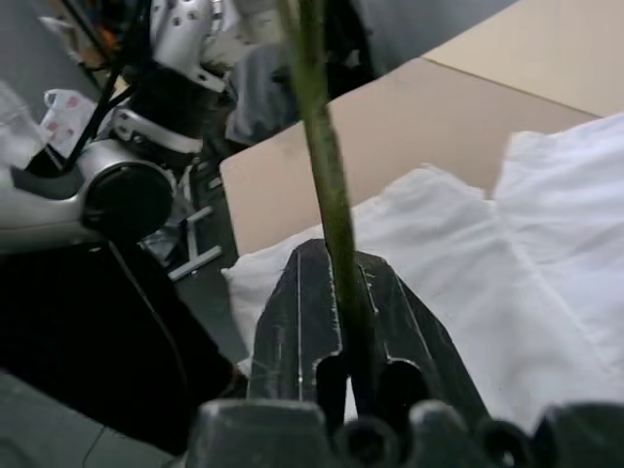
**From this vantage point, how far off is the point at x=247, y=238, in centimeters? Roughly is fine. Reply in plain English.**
From the viewpoint of this photo, the point at x=247, y=238 is 46 centimeters away.

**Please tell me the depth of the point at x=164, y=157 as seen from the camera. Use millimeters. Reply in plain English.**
The point at x=164, y=157 sits 290 millimeters from the camera.

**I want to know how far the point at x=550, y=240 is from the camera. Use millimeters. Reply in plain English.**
The point at x=550, y=240 sits 269 millimeters from the camera.

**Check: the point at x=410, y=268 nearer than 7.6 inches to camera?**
nope

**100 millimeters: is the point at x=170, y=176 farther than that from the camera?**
yep

